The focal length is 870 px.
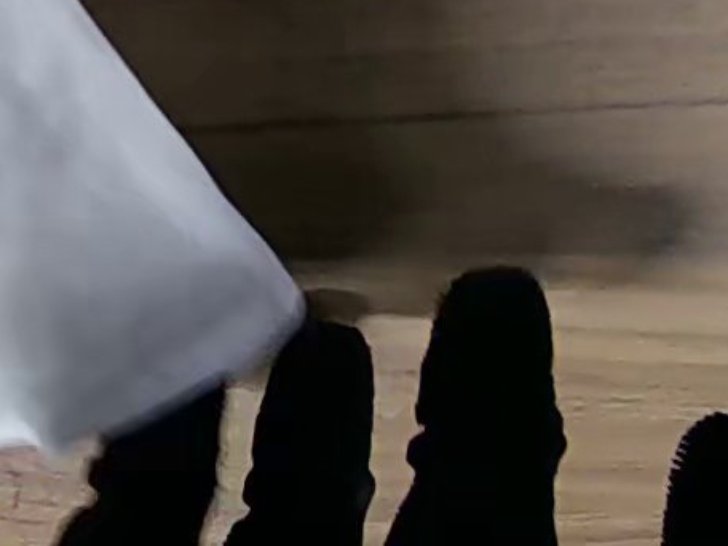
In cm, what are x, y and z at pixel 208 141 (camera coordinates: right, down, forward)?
(-2.3, -1.9, 12.3)

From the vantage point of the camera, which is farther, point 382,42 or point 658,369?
point 658,369

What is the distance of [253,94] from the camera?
12.0 cm

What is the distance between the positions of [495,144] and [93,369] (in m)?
0.073

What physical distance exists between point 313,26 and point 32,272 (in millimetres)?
56

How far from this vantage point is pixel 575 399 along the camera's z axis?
0.580 feet

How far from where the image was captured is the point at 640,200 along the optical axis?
0.477 ft

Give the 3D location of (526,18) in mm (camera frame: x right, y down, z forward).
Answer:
(21, -34, 120)

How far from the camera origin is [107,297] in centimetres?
13.3

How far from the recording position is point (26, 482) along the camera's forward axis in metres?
0.167

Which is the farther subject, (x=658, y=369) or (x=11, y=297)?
(x=658, y=369)

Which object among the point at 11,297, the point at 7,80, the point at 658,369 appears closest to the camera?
the point at 7,80

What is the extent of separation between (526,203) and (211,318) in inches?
2.09

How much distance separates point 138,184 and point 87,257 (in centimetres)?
1.5

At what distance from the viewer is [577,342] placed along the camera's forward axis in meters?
0.166

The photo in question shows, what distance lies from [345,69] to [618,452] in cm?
11.2

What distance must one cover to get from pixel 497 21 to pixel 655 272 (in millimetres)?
59

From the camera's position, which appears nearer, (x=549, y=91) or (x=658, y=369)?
(x=549, y=91)

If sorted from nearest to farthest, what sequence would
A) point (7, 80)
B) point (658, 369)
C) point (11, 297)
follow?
point (7, 80) → point (11, 297) → point (658, 369)

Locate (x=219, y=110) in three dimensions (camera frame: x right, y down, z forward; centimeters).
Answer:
(-2.0, -2.2, 12.0)

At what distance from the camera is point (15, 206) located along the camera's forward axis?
12.0cm

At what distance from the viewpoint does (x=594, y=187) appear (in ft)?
0.466

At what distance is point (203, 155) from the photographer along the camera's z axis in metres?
0.124
